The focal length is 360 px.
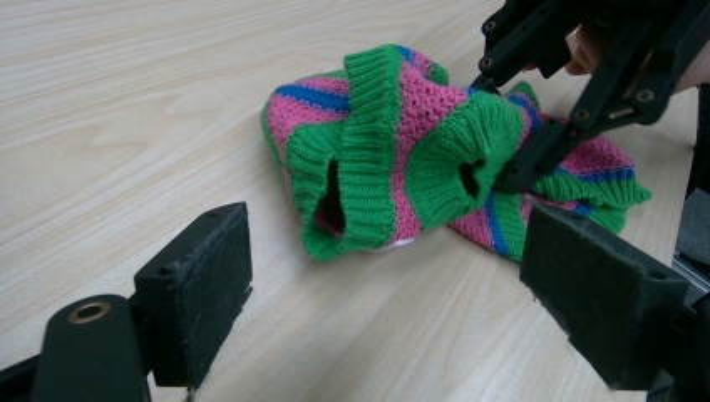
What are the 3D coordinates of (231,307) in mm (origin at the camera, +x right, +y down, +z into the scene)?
(-29, 25, 84)

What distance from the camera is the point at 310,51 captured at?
0.247m

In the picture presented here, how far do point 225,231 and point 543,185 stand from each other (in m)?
0.169

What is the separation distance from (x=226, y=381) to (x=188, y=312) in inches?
2.80

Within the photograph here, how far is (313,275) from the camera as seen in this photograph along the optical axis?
0.151 metres

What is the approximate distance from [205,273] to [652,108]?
0.174m

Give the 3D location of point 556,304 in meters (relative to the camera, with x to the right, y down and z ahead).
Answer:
(0.047, 0.024, 0.084)

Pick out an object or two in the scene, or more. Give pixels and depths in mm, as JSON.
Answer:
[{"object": "ribbed green openings", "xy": [377, 158], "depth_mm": 142}]

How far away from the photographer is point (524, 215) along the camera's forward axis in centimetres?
18.8

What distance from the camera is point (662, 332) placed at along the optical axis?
0.064 m

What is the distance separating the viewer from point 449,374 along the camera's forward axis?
140 mm

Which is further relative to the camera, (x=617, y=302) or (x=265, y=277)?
(x=265, y=277)

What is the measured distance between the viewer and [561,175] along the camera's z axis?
0.626 feet

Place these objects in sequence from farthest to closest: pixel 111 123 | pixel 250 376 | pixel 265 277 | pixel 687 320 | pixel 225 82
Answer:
pixel 225 82 > pixel 111 123 > pixel 265 277 > pixel 250 376 > pixel 687 320

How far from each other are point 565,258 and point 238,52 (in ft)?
0.716

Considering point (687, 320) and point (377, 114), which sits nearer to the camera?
point (687, 320)

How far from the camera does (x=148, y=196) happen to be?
0.155m

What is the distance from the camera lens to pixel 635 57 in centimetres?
15.2
